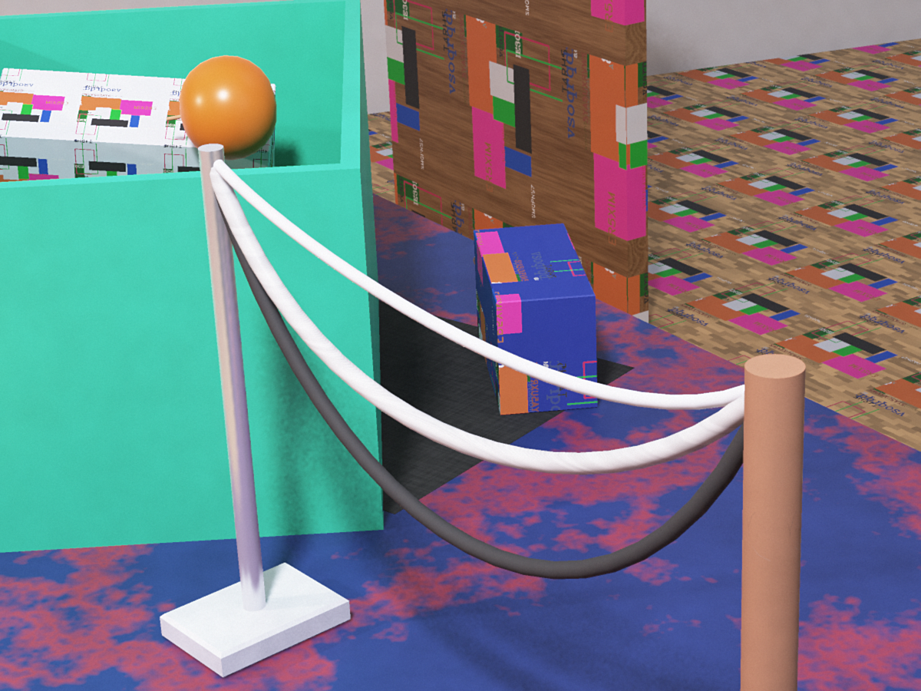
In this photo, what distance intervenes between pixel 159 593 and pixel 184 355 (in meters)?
0.132

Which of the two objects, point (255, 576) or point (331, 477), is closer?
point (255, 576)

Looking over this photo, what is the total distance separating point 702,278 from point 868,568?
2505 millimetres

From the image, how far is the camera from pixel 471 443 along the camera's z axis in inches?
34.27

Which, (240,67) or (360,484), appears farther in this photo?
(240,67)

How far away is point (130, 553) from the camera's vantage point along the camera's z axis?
1.162m

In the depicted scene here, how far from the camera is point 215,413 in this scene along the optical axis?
3.746 ft

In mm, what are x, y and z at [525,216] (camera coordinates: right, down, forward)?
(113, -223, 3513)

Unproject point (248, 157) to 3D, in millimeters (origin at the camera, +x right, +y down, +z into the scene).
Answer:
(-142, -126, 1350)

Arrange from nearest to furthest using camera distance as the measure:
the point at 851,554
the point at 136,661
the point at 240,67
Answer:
the point at 136,661, the point at 851,554, the point at 240,67

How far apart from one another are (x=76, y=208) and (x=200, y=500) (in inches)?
7.38

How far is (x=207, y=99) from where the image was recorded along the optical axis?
1.291m

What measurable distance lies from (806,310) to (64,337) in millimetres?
2454

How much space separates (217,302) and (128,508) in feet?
0.698

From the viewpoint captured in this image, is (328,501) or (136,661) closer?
(136,661)

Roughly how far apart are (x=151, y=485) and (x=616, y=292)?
2.230m

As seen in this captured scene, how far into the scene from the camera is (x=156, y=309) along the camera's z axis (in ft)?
3.661

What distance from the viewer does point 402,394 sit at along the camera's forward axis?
1349mm

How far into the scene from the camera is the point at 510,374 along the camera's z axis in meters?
1.300

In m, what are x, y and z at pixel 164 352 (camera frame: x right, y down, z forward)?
(-0.165, 0.004, 1.126)

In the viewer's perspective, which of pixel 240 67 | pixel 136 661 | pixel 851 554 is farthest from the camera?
pixel 240 67

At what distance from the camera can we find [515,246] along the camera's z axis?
1371 millimetres

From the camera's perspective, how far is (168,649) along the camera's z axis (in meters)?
1.063
